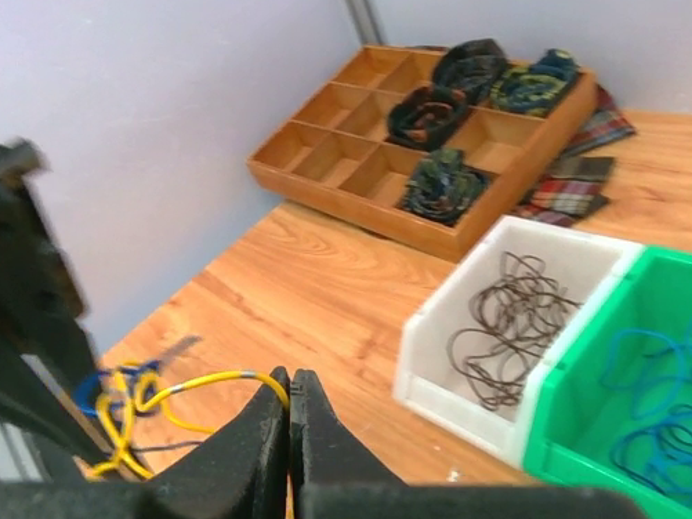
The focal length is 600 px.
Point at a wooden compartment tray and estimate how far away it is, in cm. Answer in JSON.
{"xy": [326, 162], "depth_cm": 77.5}
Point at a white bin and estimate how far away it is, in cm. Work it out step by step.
Position in the image: (586, 258)
Opposite edges: (444, 427), (557, 228)
Size in the image = sqrt((557 - 444)^2 + (427 - 228)^2) = 229 px
True size ≈ 18.4 cm
Distance from the camera = focal length * true size / size in the image = 600 * 18.4 / 229 = 48.2 cm
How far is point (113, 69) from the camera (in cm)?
70.6
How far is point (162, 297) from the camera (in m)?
0.838
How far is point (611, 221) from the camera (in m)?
0.568
